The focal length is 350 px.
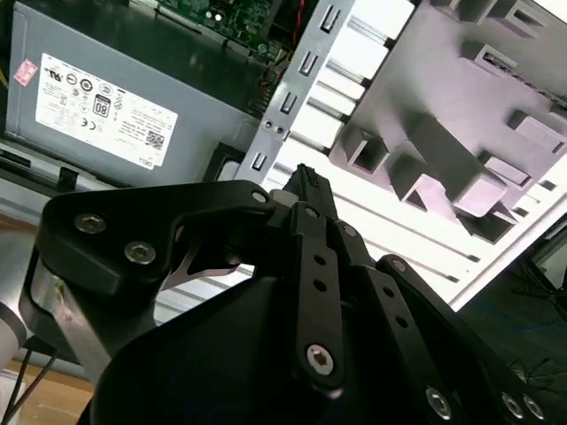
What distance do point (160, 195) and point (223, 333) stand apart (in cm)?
4.5

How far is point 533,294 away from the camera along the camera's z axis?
59.80 inches

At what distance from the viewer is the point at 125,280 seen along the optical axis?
70mm

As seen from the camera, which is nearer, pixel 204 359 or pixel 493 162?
pixel 204 359

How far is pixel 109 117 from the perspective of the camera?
20.6 centimetres

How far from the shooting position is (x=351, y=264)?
0.355ft

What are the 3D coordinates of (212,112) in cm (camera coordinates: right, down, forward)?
(-4.0, -5.6, 20.2)

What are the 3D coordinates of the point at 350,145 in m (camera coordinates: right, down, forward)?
(0.067, -0.063, 0.348)

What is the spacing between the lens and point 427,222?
0.417m

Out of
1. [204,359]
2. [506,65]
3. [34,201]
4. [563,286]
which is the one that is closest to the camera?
[204,359]

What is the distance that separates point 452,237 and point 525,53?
0.690 ft

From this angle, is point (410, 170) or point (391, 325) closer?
point (391, 325)

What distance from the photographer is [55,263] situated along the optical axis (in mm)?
74

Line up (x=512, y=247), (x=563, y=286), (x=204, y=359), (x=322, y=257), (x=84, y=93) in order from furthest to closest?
1. (x=563, y=286)
2. (x=512, y=247)
3. (x=84, y=93)
4. (x=322, y=257)
5. (x=204, y=359)

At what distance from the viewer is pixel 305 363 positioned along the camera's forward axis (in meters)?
0.063

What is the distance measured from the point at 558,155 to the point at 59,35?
0.444 meters

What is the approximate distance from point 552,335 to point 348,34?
6.575ft

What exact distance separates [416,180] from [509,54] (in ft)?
0.450

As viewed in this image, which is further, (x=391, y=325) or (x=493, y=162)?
(x=493, y=162)

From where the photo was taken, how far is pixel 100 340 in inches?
2.65

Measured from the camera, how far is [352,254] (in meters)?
0.114

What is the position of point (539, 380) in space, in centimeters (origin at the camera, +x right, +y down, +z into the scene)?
(138.7, 92.3, 187.6)

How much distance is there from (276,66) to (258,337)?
246mm
